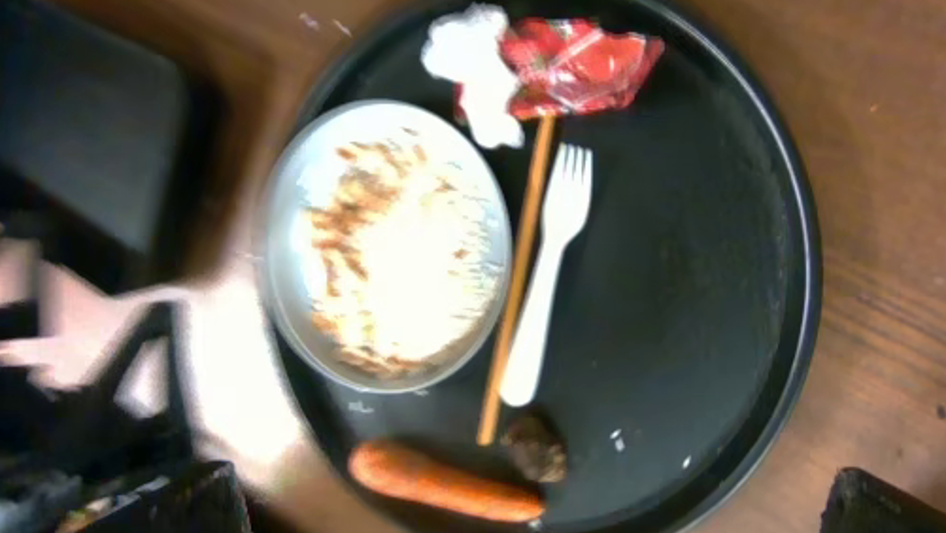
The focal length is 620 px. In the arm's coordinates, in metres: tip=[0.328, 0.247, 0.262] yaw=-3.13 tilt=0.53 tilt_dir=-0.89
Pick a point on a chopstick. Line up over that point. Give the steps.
Chopstick: at (540, 161)
Going straight down, the gripper lands at: (695, 324)
Error right in the image ≈ -0.091 m
Error up in the image ≈ 0.096 m
Image right, in the arm's axes = (cos(yaw), sin(yaw)) = (cos(-3.13), sin(-3.13)) = (-1.000, -0.012)
Image up, in the arm's axes = (-sin(yaw), cos(yaw)) = (0.012, -1.000)
Move = error right · image right + error up · image up = -0.091 · (-1.000, -0.012) + 0.096 · (0.012, -1.000) = (0.092, -0.095) m
Target = tip + move = (0.328, 0.247) + (0.092, -0.095) = (0.420, 0.152) m
Distance to move = √(0.092² + (-0.095)²) = 0.132 m
Lined up to begin with (within 0.02 m)? 0.132 ≥ 0.02, so no
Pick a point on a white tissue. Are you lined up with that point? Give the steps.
White tissue: at (459, 53)
Going straight down, the gripper lands at: (695, 324)
Error right in the image ≈ -0.132 m
Error up in the image ≈ 0.157 m
Image right, in the arm's axes = (cos(yaw), sin(yaw)) = (cos(-3.13), sin(-3.13)) = (-1.000, -0.012)
Image up, in the arm's axes = (-sin(yaw), cos(yaw)) = (0.012, -1.000)
Move = error right · image right + error up · image up = -0.132 · (-1.000, -0.012) + 0.157 · (0.012, -1.000) = (0.134, -0.155) m
Target = tip + move = (0.328, 0.247) + (0.134, -0.155) = (0.462, 0.092) m
Distance to move = √(0.134² + (-0.155)²) = 0.205 m
Lined up (within 0.02 m)? 0.205 ≥ 0.02, so no
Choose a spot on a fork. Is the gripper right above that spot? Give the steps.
Fork: at (569, 189)
Going straight down, the gripper lands at: (695, 324)
Error right in the image ≈ -0.073 m
Error up in the image ≈ 0.078 m
Image right, in the arm's axes = (cos(yaw), sin(yaw)) = (cos(-3.13), sin(-3.13)) = (-1.000, -0.012)
Image up, in the arm's axes = (-sin(yaw), cos(yaw)) = (0.012, -1.000)
Move = error right · image right + error up · image up = -0.073 · (-1.000, -0.012) + 0.078 · (0.012, -1.000) = (0.074, -0.077) m
Target = tip + move = (0.328, 0.247) + (0.074, -0.077) = (0.402, 0.170) m
Distance to move = √(0.074² + (-0.077)²) = 0.107 m
Lined up (within 0.02 m)? 0.107 ≥ 0.02, so no
